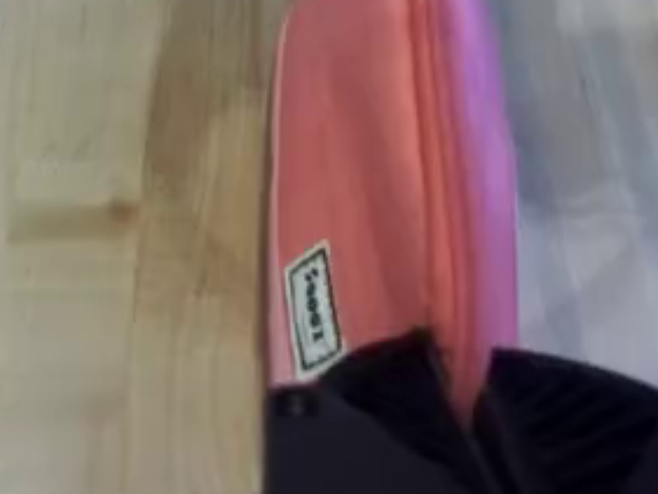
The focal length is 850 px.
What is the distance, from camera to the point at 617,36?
0.40m

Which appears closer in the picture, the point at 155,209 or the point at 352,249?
the point at 352,249

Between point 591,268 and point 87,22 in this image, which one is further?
point 87,22

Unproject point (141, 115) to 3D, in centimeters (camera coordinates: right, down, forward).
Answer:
(-7.4, -5.1, 33.3)

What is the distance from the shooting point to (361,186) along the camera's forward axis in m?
0.21

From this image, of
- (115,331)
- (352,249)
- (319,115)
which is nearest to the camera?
(352,249)

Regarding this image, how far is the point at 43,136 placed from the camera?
322mm

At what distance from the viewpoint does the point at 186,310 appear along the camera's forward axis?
0.960ft

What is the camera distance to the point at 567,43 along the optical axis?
38.8cm

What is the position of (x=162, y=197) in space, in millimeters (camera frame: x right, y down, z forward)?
(-62, -18, 315)

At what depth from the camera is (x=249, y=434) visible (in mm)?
273

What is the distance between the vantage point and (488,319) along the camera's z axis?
18.5cm

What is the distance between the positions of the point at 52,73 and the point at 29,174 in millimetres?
50

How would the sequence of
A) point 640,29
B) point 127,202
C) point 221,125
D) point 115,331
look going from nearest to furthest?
1. point 115,331
2. point 127,202
3. point 221,125
4. point 640,29

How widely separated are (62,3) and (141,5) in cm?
3.3

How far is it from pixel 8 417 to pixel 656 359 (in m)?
0.22

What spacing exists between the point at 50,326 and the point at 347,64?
0.14 m

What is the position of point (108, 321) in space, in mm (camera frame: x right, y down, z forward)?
(-76, 26, 286)

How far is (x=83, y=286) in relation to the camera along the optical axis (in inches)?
11.48

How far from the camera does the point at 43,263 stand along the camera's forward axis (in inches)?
11.57

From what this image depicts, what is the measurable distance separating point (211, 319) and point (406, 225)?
0.375 feet

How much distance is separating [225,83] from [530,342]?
157 millimetres

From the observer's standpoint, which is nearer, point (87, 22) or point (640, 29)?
point (87, 22)
